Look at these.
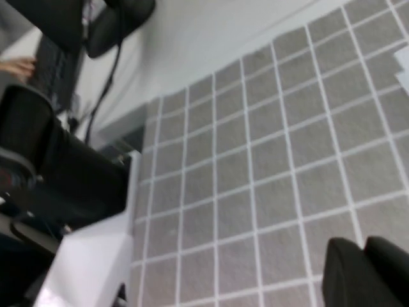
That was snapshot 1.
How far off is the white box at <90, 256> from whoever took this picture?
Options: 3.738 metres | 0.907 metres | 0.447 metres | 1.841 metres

0.447 metres

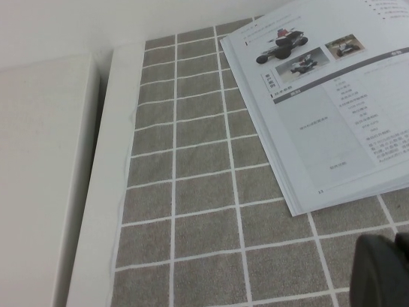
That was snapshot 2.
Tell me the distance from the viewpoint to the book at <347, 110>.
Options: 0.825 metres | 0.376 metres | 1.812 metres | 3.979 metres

0.376 metres

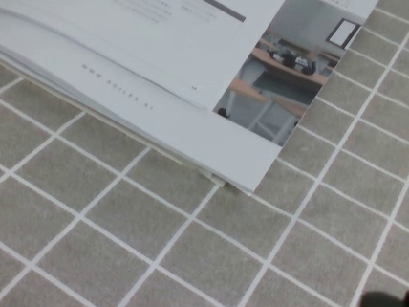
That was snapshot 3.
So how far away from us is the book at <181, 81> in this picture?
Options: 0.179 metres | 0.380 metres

0.380 metres

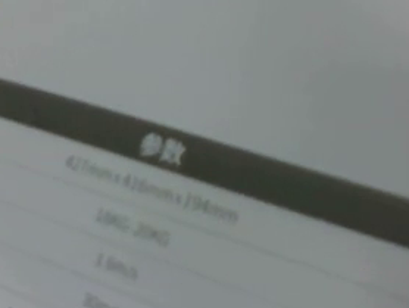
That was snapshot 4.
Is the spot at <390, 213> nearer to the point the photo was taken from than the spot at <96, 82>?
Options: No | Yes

Yes

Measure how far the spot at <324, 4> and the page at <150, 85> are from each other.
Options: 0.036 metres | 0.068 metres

0.036 metres

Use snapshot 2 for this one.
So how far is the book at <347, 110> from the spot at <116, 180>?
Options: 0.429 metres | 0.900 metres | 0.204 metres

0.204 metres

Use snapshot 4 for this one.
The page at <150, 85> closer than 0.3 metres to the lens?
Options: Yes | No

Yes

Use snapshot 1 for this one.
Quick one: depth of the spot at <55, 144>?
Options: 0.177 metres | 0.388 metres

0.388 metres

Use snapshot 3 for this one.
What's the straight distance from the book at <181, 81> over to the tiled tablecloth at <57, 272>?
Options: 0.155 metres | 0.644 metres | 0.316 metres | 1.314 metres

0.155 metres

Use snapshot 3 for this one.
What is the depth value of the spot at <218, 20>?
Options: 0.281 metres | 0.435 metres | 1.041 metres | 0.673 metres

0.435 metres

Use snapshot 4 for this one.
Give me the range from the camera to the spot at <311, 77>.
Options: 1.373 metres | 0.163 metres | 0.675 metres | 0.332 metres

0.163 metres

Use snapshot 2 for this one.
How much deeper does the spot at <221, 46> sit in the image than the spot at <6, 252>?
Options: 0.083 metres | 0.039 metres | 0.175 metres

0.175 metres

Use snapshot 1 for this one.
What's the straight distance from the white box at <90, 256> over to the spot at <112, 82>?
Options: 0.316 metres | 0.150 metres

0.316 metres

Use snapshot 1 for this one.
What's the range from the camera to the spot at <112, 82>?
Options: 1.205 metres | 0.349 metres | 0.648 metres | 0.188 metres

0.648 metres

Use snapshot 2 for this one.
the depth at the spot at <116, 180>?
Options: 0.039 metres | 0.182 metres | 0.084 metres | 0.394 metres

0.394 metres

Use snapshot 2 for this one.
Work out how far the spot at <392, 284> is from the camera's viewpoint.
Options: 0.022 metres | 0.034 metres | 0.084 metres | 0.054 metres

0.084 metres

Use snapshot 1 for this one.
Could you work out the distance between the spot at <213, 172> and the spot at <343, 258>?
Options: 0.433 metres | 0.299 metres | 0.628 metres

0.299 metres

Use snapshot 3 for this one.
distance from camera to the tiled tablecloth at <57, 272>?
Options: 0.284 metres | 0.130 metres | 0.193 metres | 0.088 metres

0.284 metres

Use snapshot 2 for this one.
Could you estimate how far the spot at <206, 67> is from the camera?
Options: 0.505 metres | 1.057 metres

0.505 metres

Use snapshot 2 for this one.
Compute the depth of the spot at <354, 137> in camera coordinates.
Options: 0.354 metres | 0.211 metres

0.354 metres

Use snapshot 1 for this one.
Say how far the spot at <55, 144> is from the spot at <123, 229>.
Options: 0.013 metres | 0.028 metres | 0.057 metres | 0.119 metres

0.119 metres

